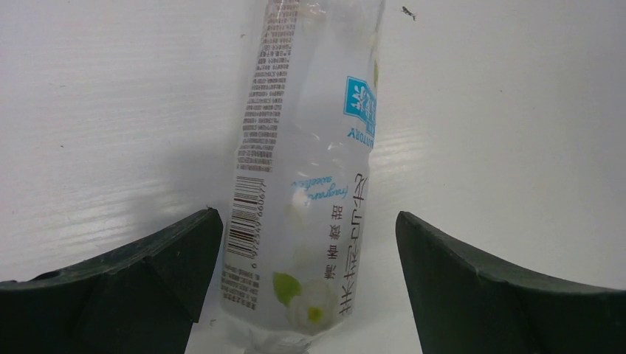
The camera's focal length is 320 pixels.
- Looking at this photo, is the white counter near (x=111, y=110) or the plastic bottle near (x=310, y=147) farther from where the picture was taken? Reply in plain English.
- Seen from the camera, of the white counter near (x=111, y=110) and the plastic bottle near (x=310, y=147) the further one is the white counter.
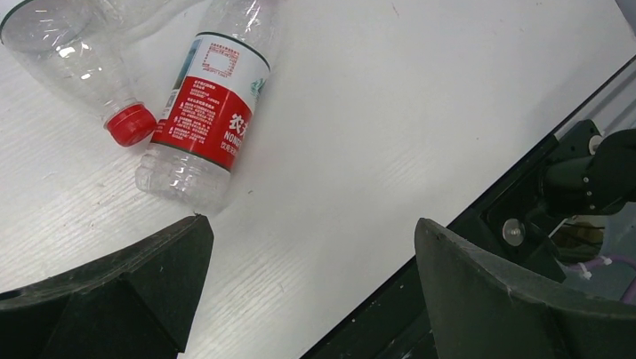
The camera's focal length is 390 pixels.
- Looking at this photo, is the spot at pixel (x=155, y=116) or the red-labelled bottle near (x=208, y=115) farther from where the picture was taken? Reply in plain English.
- Seen from the camera, of the spot at pixel (x=155, y=116) and the red-labelled bottle near (x=208, y=115) the further one is the spot at pixel (x=155, y=116).
